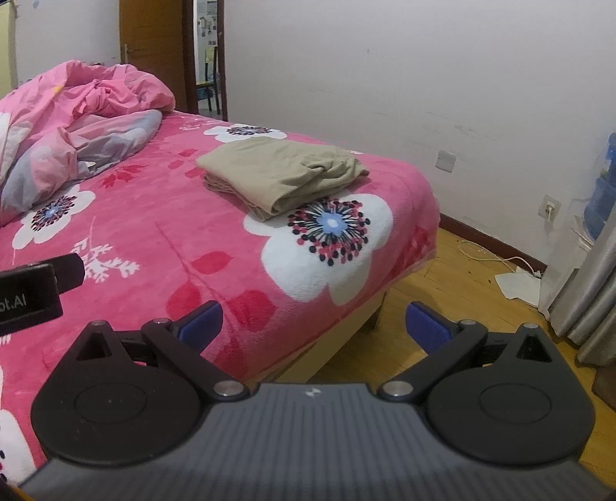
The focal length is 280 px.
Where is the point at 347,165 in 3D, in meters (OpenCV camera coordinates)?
(0.055, -0.119, 0.467)

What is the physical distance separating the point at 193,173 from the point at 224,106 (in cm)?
181.0

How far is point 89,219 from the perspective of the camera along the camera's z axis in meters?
0.422

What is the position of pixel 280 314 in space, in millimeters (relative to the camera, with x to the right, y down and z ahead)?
(-37, 87, 316)

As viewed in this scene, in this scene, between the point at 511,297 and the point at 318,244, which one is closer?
the point at 318,244

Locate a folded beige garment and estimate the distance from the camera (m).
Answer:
(280, 169), 0.421 m

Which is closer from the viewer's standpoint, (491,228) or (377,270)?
(377,270)

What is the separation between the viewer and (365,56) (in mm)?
1168

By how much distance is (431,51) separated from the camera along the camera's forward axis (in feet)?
3.155

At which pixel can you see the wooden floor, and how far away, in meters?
[442, 301], 0.939 meters

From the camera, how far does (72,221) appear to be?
0.419m

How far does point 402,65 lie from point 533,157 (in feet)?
2.254

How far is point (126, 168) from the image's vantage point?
0.605 m

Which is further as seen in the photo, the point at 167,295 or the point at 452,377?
the point at 167,295

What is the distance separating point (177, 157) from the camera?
2.118 feet

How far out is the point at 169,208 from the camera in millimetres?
449

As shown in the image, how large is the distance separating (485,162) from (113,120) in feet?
4.588

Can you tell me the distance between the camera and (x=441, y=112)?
3.529 ft

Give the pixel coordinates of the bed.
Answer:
(370, 308)

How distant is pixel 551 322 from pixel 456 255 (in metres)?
0.523
